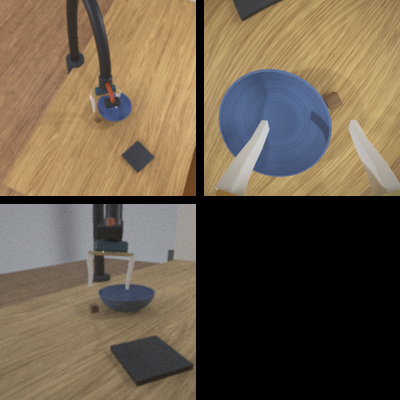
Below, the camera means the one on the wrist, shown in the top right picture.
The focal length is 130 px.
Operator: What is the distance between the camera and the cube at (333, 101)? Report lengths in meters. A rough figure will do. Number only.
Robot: 0.17
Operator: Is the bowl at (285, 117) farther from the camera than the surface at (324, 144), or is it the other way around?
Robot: bowl at (285, 117)
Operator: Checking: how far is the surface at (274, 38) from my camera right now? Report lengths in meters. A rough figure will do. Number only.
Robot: 0.17
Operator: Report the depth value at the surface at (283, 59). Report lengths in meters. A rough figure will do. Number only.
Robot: 0.17
